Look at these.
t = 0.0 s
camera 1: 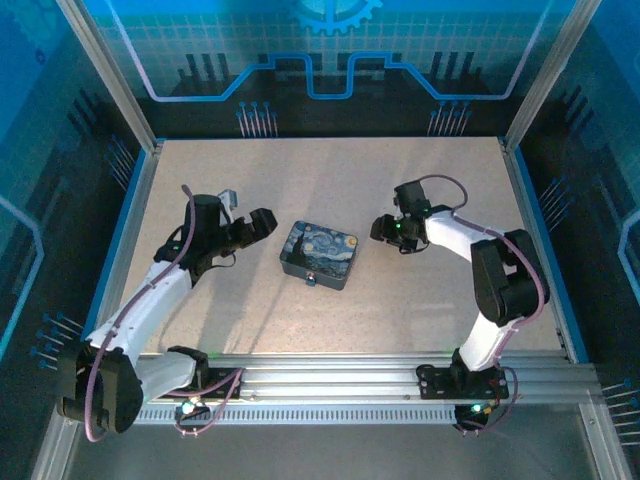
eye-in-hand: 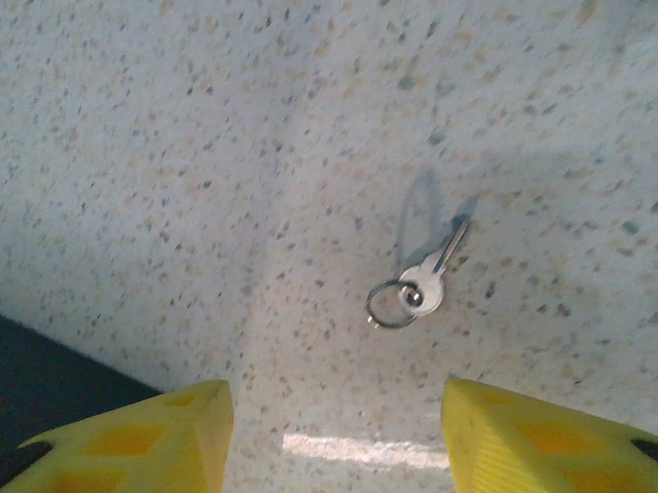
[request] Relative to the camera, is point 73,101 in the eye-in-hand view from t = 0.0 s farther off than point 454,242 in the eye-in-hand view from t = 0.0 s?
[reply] yes
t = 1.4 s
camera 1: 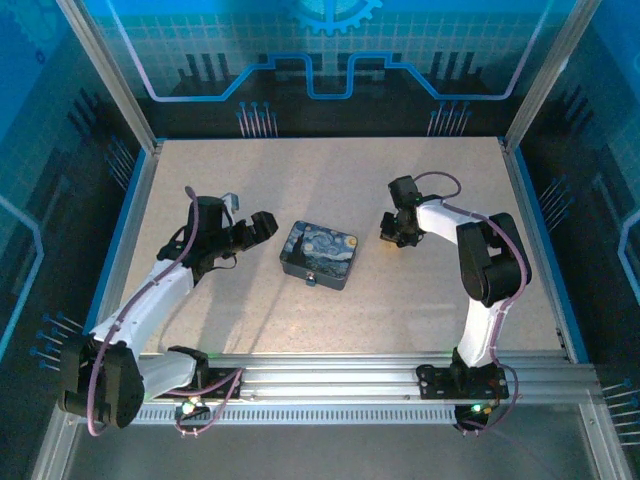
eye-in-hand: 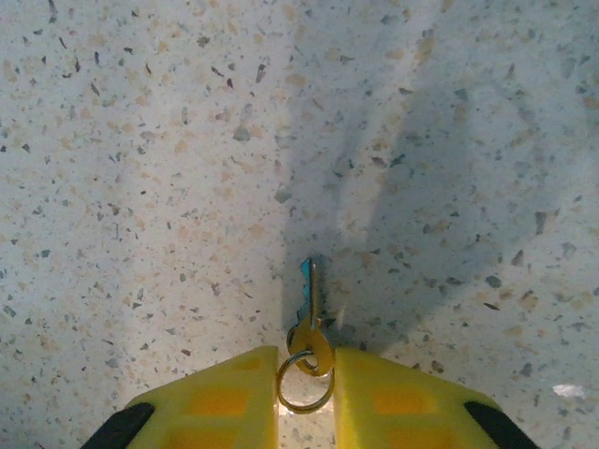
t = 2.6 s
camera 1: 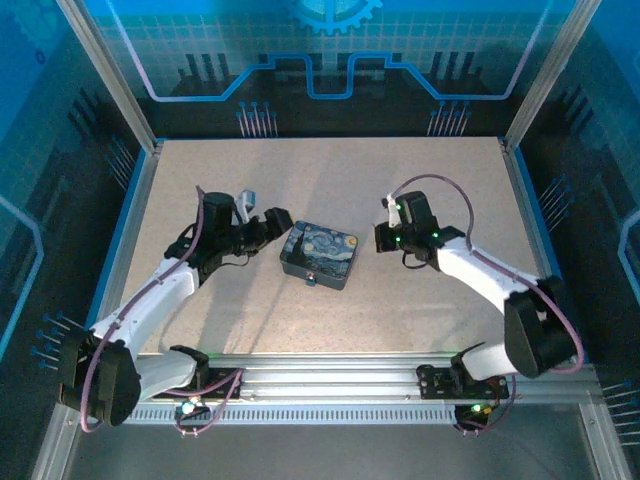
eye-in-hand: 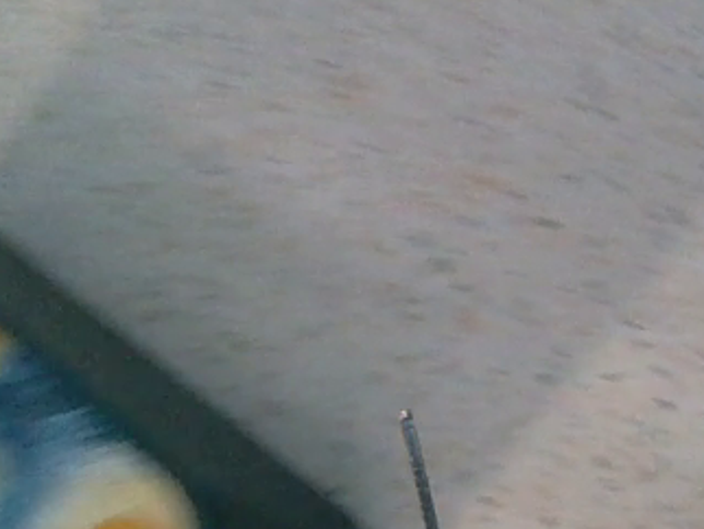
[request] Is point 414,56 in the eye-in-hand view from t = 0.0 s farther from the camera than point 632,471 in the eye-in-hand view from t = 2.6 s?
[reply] no
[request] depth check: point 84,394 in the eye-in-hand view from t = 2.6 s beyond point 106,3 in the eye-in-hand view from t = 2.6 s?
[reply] no
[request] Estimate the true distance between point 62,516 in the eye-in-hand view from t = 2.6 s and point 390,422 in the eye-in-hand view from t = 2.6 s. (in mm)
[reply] 86
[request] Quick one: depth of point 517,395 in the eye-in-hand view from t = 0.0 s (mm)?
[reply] 80
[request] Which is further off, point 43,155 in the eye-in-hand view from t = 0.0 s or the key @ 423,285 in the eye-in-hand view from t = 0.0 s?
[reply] point 43,155 in the eye-in-hand view from t = 0.0 s
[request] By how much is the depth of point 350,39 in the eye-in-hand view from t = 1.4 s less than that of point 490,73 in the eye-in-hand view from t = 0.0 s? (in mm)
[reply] 25
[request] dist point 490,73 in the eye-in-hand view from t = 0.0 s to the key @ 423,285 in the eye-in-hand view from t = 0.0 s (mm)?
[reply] 58
